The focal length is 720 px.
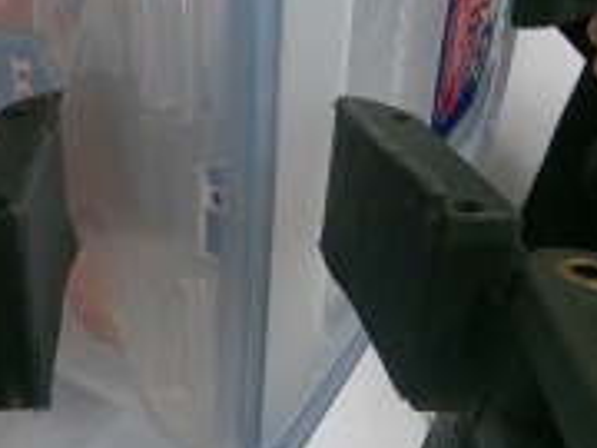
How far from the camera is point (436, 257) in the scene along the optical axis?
85mm

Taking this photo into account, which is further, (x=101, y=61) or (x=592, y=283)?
(x=101, y=61)

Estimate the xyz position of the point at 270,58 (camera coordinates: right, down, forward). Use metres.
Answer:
(-0.004, -0.023, 0.099)

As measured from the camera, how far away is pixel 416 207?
8.9cm

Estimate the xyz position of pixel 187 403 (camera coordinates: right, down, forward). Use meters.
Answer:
(-0.020, 0.032, 0.129)

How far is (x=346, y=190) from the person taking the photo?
108mm

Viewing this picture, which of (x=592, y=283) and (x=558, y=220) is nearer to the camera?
(x=592, y=283)

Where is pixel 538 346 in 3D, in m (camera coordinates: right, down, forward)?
(0.022, 0.011, 0.074)

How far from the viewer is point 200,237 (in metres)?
0.109

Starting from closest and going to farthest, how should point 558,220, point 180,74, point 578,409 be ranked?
point 578,409 < point 180,74 < point 558,220

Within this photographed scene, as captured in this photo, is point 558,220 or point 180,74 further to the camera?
point 558,220

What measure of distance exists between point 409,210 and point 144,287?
0.051 meters

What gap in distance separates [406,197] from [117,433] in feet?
0.324

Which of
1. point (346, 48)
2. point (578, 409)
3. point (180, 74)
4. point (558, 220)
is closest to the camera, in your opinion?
point (578, 409)

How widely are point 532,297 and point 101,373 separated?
98 millimetres

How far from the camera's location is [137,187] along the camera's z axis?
112 millimetres

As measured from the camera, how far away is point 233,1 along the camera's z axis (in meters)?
0.093

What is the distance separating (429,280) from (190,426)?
6.4 cm

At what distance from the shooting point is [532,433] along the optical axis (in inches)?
3.14

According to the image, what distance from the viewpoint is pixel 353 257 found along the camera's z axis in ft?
0.346

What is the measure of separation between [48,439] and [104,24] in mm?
89

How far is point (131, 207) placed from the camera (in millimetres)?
114

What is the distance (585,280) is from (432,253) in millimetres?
15
